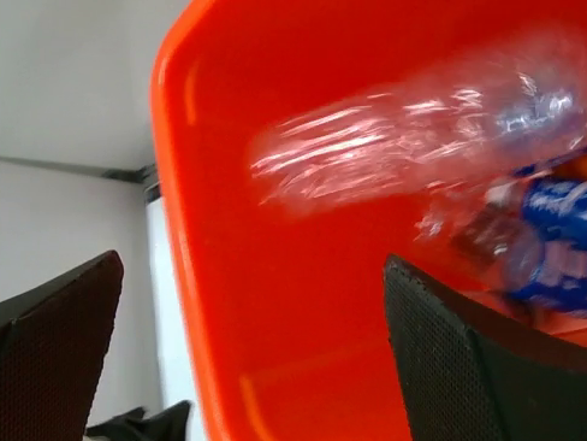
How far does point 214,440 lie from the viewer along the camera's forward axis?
0.264 meters

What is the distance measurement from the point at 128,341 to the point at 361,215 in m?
0.813

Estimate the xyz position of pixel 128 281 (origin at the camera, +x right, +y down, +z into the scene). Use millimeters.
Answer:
(-385, 141, 1081)

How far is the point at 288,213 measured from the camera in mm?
360

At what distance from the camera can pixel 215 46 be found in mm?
324

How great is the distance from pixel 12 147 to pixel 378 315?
0.836 meters

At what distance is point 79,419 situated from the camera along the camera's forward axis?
0.116 meters

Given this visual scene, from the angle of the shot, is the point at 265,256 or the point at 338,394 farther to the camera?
the point at 265,256

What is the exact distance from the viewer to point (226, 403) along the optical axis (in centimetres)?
26.8

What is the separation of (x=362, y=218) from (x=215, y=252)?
155mm

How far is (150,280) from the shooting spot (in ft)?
3.501

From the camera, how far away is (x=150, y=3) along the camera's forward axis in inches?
22.33

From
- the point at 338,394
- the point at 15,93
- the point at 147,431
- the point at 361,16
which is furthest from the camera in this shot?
the point at 15,93

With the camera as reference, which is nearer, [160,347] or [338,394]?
[338,394]

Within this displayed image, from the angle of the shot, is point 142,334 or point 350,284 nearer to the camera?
point 350,284

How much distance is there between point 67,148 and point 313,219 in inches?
29.97

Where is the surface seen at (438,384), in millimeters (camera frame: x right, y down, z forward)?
(30, 34, 99)

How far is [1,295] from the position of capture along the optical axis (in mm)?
874

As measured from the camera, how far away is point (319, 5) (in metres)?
0.311

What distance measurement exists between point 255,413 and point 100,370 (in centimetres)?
15.9

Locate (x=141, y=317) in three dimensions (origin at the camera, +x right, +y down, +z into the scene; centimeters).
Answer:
(-35.5, 22.5, 108.5)

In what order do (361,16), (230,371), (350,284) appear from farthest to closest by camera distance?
(350,284) > (361,16) > (230,371)

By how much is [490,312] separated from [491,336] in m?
0.012
